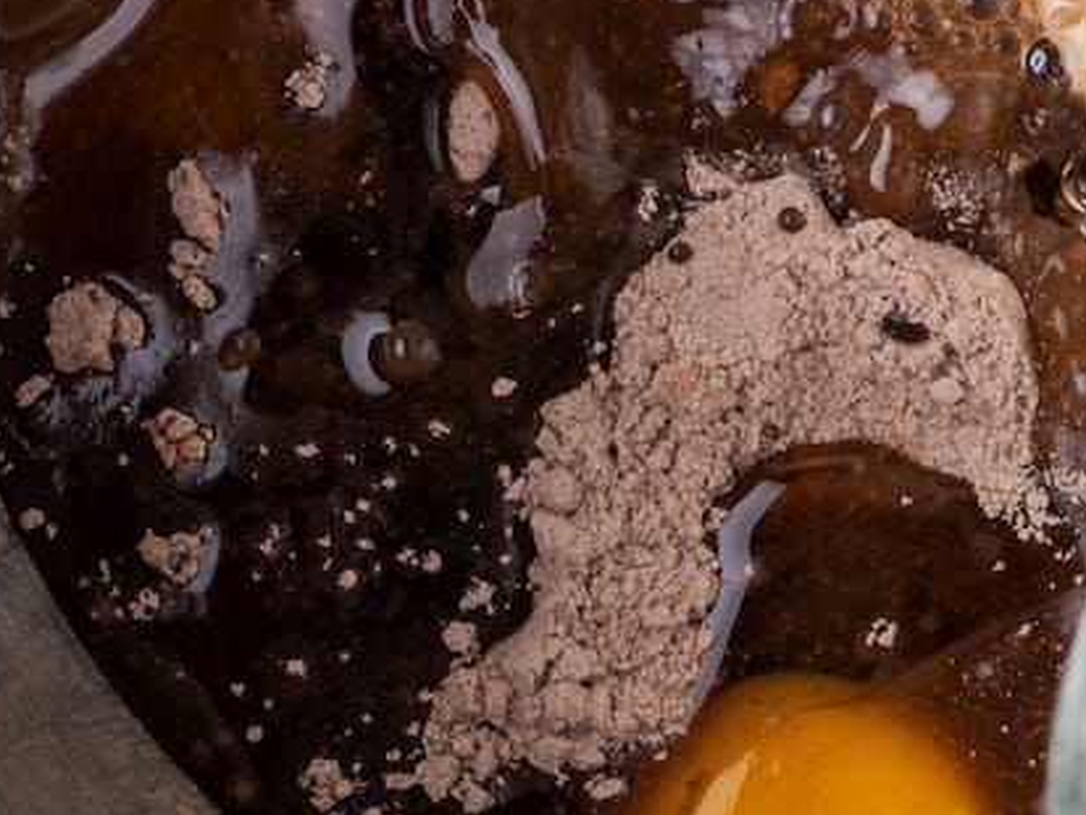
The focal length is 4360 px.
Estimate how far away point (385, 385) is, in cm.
37.6
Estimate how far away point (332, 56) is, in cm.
37.8
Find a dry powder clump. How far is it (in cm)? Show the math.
Position in the image: (695, 442)
Edge pixels: (416, 787), (929, 235)
Size in the image = √((929 - 416)² + (787 - 235)²) = 754 px
Actual size ≈ 6.5 cm
Distance from the camera = focal length × actual size / size in the image = 4360 × 6.5 / 754 = 37.6 cm
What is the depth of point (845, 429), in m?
0.380
